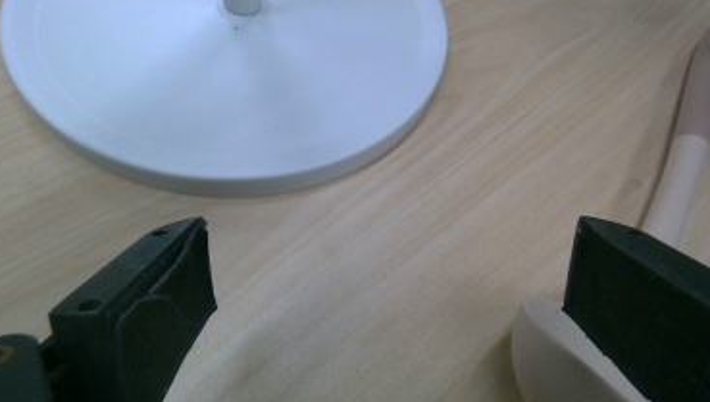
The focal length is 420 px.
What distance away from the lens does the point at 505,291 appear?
162 millimetres

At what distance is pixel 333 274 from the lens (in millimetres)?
156

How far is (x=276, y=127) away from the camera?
0.173 m

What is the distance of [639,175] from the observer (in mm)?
201

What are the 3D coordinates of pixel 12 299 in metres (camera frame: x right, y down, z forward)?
(-0.115, 0.033, 0.136)

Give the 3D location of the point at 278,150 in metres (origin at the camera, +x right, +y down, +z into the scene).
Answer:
(-0.031, -0.020, 0.167)

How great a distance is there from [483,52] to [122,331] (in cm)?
22.2

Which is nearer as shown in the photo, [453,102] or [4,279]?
[4,279]

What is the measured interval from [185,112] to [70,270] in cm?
7.3

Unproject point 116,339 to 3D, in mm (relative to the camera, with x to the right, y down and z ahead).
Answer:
(-34, 20, 58)

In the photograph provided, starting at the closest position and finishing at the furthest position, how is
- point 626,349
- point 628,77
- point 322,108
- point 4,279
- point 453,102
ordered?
point 626,349 < point 4,279 < point 322,108 < point 453,102 < point 628,77

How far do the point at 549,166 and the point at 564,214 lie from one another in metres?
0.025

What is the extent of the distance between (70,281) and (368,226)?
10.9 cm

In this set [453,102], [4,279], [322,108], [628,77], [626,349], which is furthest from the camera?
[628,77]

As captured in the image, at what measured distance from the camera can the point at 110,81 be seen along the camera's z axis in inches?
6.78

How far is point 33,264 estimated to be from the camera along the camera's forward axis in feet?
0.467

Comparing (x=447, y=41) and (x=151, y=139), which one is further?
(x=447, y=41)

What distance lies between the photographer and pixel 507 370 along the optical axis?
14.8cm

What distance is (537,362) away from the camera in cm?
11.4

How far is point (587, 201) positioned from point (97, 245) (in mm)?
204

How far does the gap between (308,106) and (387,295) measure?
8.6 centimetres

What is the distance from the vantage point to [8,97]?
0.173m

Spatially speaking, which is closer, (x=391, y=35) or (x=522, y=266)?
(x=522, y=266)
